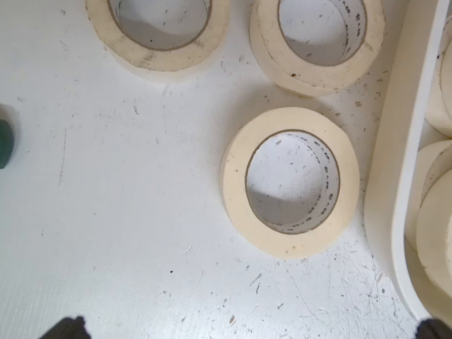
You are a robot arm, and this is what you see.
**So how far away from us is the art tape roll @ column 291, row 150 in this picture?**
around 31.4 cm

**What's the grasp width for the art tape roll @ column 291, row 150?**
around 11.6 cm

